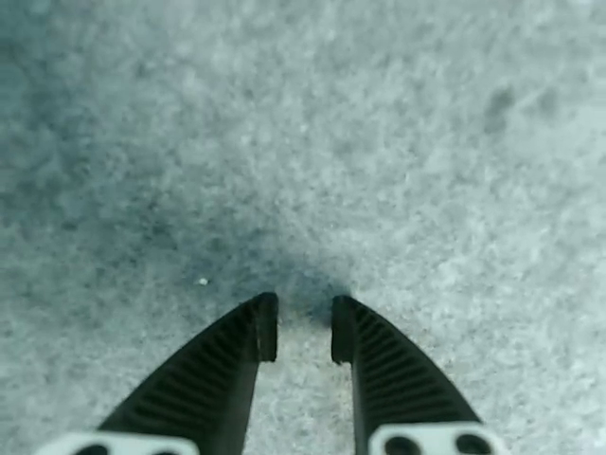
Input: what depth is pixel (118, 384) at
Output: approximately 13.1cm
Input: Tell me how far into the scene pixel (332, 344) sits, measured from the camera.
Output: approximately 11.4cm
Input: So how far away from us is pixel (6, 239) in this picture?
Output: approximately 10.9cm
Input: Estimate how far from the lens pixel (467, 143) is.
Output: approximately 10.1cm
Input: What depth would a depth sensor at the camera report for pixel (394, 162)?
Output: approximately 10.2cm
